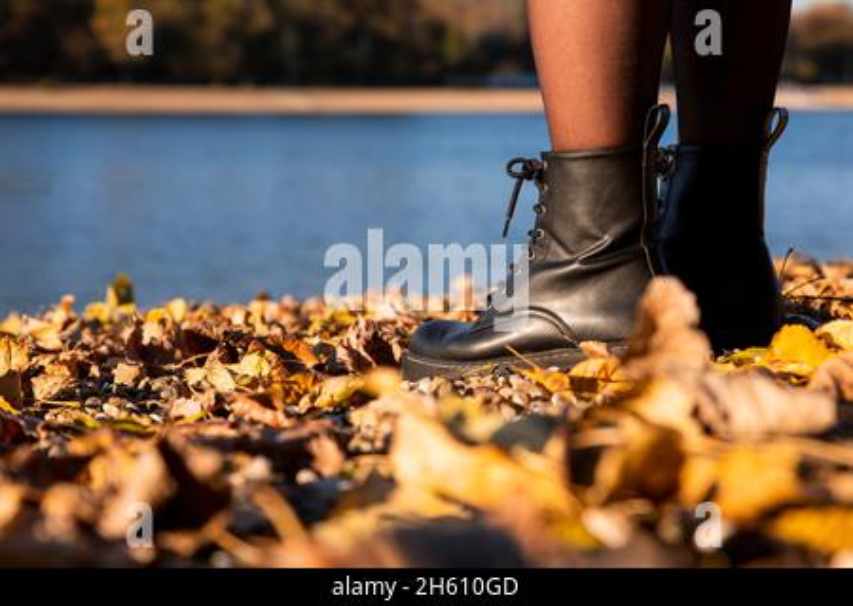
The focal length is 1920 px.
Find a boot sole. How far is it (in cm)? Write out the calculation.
Position in the image: (491, 364)
Endpoints: (402, 370), (624, 349)
Size in the image = √((624 - 402)² + (370 - 349)²) = 223 px
Real size ≈ 18.1 cm
Distance from the camera = focal length · real size / size in the image = 1920 · 18.1 / 223 = 155.8 cm
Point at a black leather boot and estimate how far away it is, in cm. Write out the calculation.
Position in the image: (563, 266)
Endpoints: (416, 379), (668, 108)
Size in the image = √((668 - 416)² + (379 - 108)²) = 370 px
Real size ≈ 29.3 cm
Distance from the camera = focal length · real size / size in the image = 1920 · 29.3 / 370 = 152.0 cm
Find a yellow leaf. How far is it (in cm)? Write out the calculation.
Position in the image: (472, 470)
Endpoints: (393, 444), (577, 504)
Size in the image = √((577 - 393)² + (504 - 444)²) = 194 px
Real size ≈ 11.0 cm
Distance from the camera = focal length · real size / size in the image = 1920 · 11.0 / 194 = 108.9 cm
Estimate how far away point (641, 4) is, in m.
1.448
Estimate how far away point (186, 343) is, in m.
1.748
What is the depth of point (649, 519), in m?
1.095
